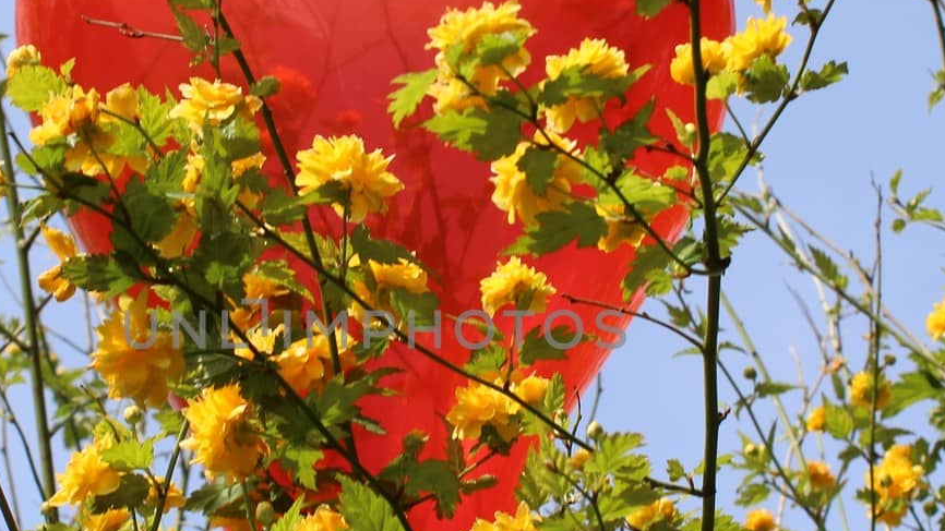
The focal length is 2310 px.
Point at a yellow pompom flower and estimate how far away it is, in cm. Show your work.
Position in the image: (347, 173)
Opposite edges: (298, 153), (394, 193)
Span in pixels = √((394 − 298)² + (193 − 153)²) = 104 px
Physical span ≈ 3.7 cm
Depth = focal length × physical span / span in pixels = 2310 × 3.7 / 104 = 82.2 cm
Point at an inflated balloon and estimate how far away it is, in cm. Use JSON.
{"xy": [338, 80], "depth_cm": 99.3}
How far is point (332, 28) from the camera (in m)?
1.00
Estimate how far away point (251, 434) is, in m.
0.84
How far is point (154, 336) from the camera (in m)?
0.83
